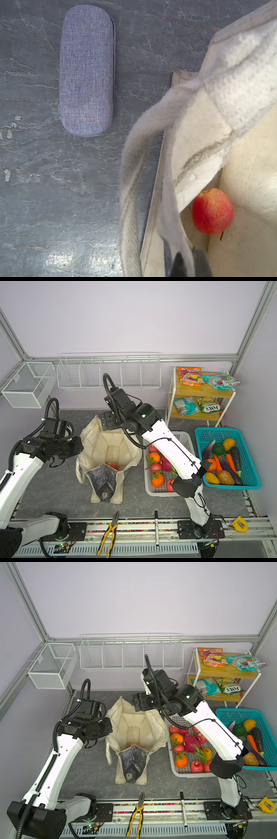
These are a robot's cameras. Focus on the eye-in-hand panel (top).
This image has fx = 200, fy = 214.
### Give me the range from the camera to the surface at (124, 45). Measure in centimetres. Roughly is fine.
32 centimetres

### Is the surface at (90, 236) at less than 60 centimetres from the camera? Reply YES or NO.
YES

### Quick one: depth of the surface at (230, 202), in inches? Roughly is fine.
10 inches

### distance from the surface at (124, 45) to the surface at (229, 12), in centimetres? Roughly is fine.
20 centimetres

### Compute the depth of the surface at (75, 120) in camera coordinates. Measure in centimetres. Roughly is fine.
28 centimetres

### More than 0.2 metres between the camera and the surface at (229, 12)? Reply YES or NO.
YES

